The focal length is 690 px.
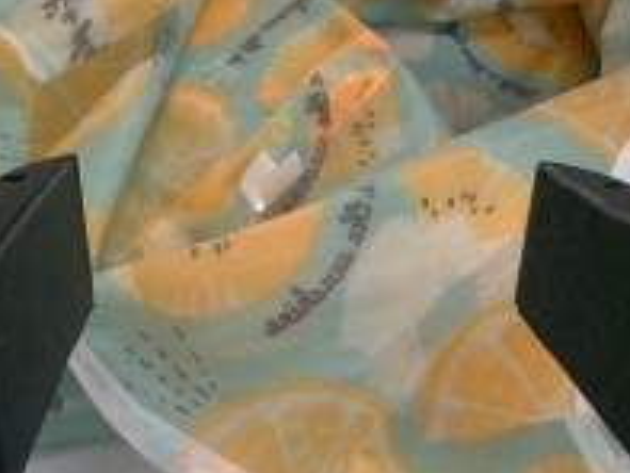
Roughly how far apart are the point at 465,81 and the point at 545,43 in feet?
0.10

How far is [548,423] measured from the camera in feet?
0.52

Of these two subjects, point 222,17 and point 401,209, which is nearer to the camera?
point 401,209

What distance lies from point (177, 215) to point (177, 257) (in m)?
0.03

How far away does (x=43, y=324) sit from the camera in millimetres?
84

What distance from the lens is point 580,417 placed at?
16.1 centimetres

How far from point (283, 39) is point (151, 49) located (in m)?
0.03

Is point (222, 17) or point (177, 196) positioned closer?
point (177, 196)

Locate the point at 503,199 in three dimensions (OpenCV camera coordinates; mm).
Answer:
(35, -7, 132)

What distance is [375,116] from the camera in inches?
6.12

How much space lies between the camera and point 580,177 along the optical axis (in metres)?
0.10

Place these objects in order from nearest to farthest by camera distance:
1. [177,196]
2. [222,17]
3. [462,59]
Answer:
[177,196]
[222,17]
[462,59]

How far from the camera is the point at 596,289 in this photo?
0.307 feet

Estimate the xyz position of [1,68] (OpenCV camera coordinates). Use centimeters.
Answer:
(-5.7, -3.1, 12.1)

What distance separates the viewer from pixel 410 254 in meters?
0.13

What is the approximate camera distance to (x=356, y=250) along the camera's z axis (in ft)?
0.41

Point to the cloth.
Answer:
(286, 206)

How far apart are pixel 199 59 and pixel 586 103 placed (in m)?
0.09
